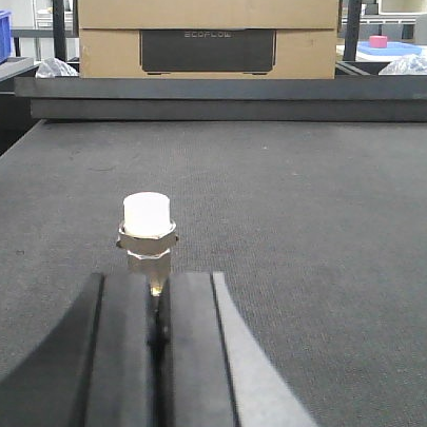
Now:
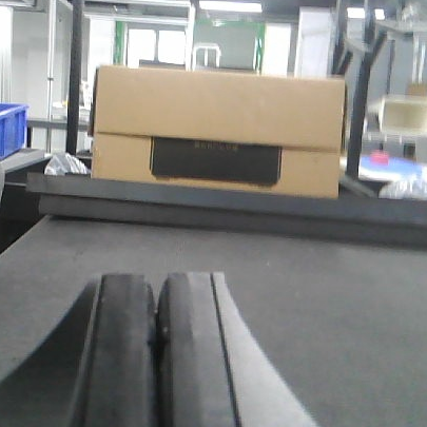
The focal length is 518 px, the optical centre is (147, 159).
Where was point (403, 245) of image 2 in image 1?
[400, 120]
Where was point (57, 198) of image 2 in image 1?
[48, 101]
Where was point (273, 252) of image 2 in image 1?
[270, 137]
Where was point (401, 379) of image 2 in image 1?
[397, 242]
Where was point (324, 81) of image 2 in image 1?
out of view
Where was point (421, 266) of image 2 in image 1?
[418, 139]
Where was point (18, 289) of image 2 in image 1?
[16, 189]
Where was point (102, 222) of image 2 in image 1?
[97, 122]
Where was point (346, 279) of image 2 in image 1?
[343, 157]
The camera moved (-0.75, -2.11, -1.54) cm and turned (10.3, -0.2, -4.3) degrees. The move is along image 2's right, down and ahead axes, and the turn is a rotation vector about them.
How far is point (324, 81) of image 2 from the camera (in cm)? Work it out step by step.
In image 1: out of view, so can't triangulate
Depth ≈ 96.3 cm
